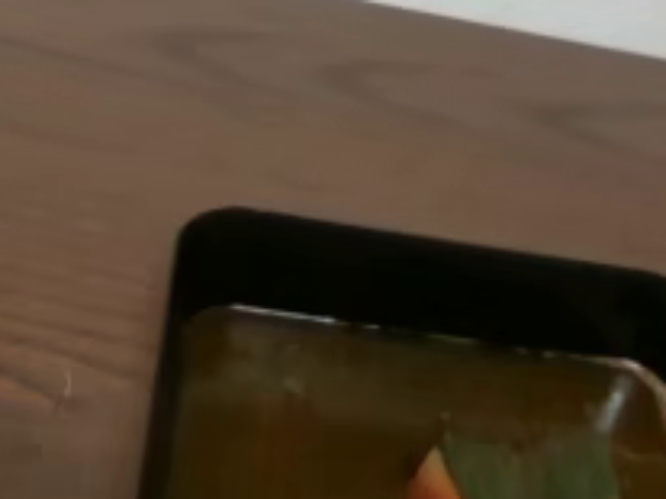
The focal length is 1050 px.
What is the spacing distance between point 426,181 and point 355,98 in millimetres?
71

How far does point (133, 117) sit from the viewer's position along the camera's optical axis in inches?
17.54

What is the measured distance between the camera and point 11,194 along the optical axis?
387 millimetres

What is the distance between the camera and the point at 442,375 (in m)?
0.36

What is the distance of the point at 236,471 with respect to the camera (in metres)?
0.30

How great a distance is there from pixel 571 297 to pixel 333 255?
0.272 feet

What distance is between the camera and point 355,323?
14.29 inches

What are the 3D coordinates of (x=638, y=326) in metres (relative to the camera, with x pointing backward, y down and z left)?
(-0.366, 0.026, -0.105)

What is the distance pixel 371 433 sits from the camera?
329mm

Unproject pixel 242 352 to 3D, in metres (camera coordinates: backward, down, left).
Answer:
(-0.343, 0.033, 0.029)

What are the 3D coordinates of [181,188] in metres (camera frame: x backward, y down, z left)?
(-0.415, -0.025, 0.060)

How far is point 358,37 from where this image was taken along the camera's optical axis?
0.56 m

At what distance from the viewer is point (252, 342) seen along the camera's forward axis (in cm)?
34.7

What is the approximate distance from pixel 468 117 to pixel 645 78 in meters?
0.14

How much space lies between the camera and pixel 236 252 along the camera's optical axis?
1.133 feet

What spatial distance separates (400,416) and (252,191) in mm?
128
